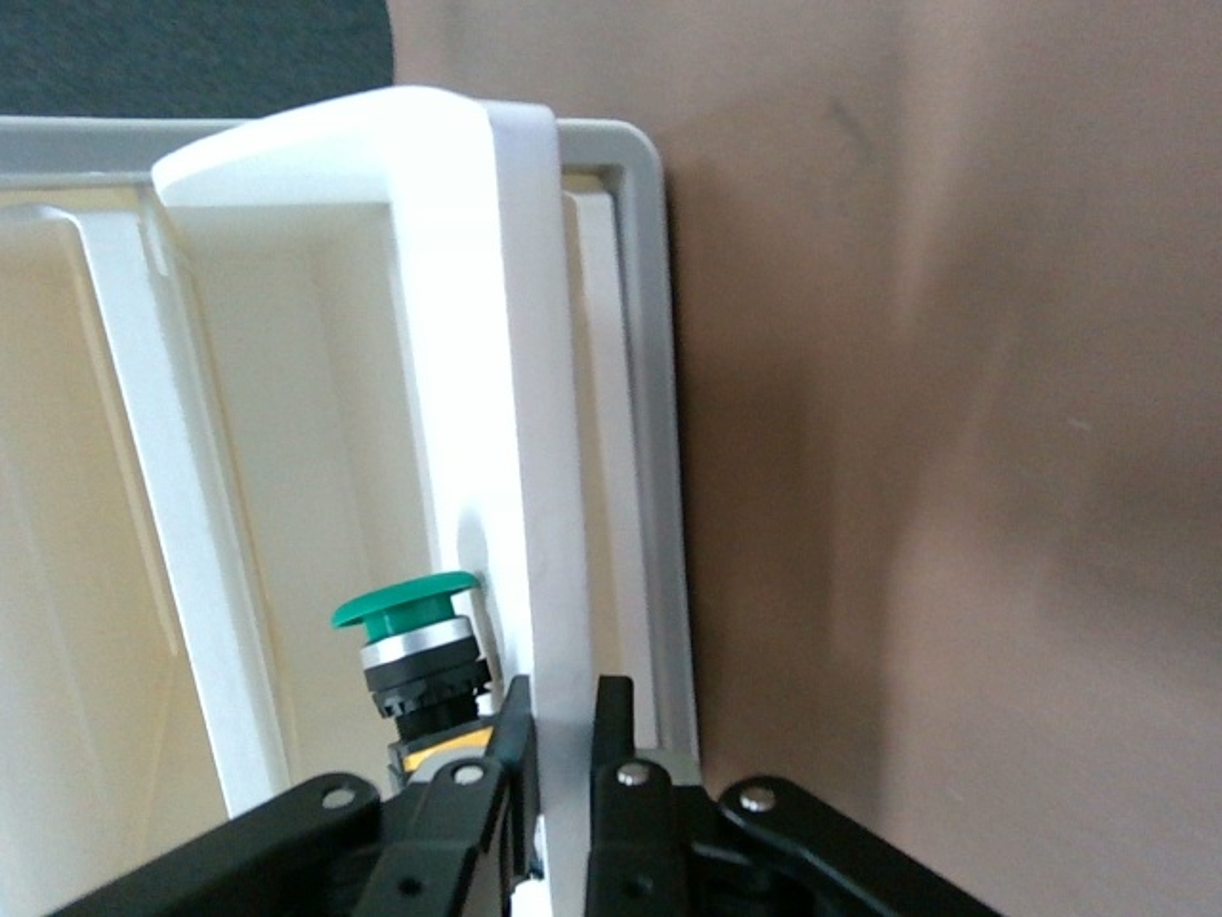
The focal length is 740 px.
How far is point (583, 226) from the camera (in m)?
0.23
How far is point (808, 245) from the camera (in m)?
0.19
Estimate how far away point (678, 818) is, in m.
0.11
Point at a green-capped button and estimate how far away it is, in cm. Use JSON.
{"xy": [417, 602], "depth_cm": 17.9}
